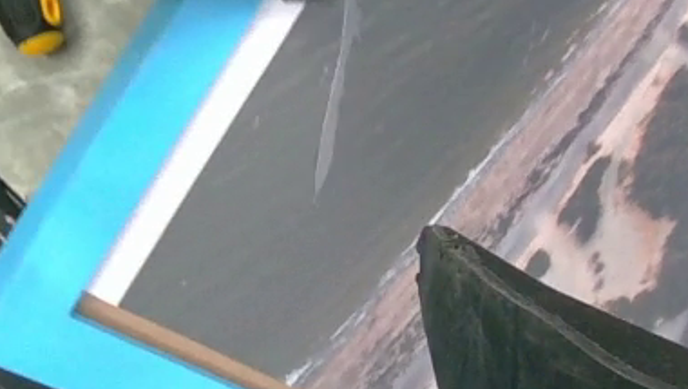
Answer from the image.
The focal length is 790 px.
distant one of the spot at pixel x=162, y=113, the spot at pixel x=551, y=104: The spot at pixel x=551, y=104.
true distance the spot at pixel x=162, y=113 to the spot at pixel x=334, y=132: 5.4 centimeters.
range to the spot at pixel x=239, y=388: 24.2 centimeters.
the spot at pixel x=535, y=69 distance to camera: 25.6 centimeters.
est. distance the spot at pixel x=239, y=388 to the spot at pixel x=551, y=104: 13.2 centimeters.
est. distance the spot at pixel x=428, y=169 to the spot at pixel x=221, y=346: 8.3 centimeters.
